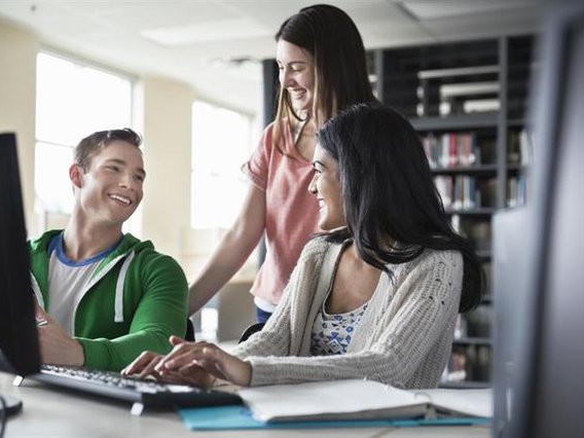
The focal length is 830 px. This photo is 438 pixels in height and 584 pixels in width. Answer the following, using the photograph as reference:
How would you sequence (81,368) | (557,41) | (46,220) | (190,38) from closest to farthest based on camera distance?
(557,41), (81,368), (46,220), (190,38)

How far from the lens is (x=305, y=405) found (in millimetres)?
920

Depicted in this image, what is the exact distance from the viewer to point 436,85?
20.2ft

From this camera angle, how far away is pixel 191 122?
867 cm

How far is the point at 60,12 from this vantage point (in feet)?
19.2

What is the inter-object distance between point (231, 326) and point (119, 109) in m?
4.99

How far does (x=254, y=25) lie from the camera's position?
619 centimetres

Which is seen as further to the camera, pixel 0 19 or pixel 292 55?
pixel 0 19

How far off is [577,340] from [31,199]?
6480mm

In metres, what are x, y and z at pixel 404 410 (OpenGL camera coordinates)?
(0.13, -0.22, -0.93)

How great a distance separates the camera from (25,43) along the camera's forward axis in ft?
21.0

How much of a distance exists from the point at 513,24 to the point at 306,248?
5318 millimetres

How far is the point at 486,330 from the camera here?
18.3 ft

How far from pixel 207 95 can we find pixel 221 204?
52.4 inches

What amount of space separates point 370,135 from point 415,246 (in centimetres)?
21

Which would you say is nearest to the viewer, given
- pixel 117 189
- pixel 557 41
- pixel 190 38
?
pixel 557 41

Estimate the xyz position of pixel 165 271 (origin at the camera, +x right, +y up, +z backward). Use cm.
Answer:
(-26, -11, -168)

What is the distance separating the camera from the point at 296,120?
1.95 m

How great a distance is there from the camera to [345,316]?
1434 millimetres

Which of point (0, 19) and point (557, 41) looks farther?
point (0, 19)

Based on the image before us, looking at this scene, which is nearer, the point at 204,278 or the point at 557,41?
the point at 557,41

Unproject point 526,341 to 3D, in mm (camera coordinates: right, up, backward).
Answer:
(114, -60, -402)

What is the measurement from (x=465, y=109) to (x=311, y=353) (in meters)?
8.45
